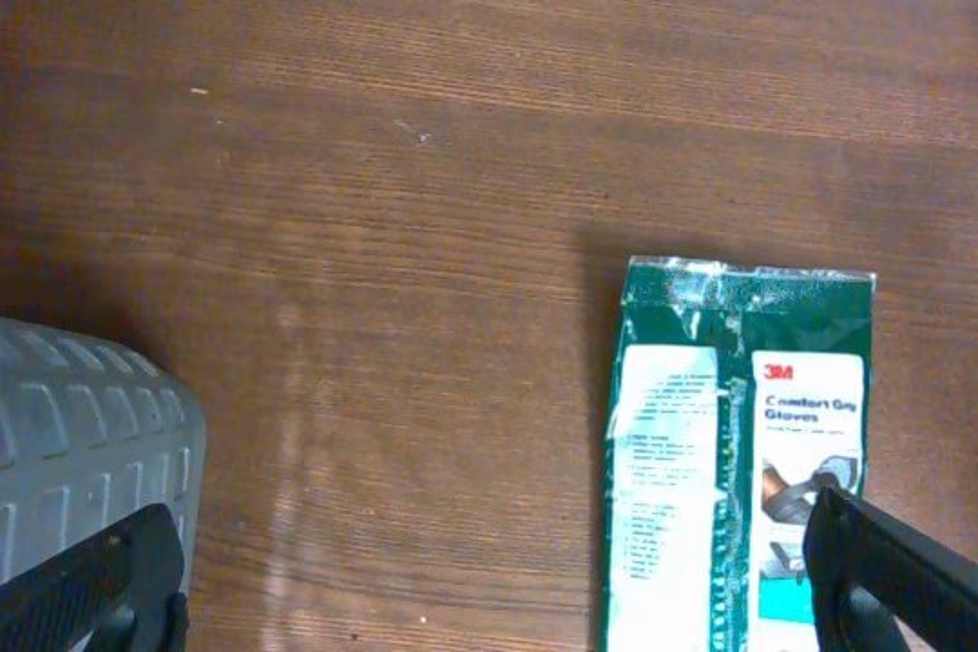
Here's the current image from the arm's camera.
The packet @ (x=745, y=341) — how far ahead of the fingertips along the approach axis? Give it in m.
0.197 m
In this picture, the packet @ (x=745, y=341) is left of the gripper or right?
Right
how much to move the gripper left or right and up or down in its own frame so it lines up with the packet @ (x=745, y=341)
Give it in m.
Right 0.137 m; down 0.067 m
